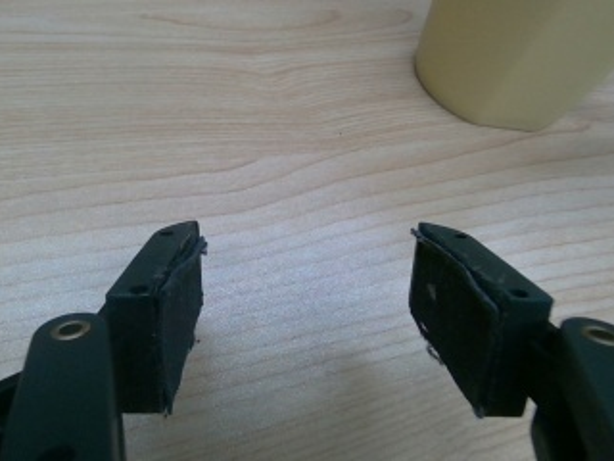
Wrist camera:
Prompt: Could you tell me how far apart the spot at column 271, row 356 and the yellow mug at column 522, row 58 really are? (Unit: centimeters)
Response: 13.8

Prompt: Distance from the spot at column 47, row 95 to the spot at column 56, row 64? (Unit: centimeters)
Response: 1.9

Prompt: Which is the far one, the yellow mug at column 522, row 58 or the spot at column 271, row 356?
Response: yellow mug at column 522, row 58

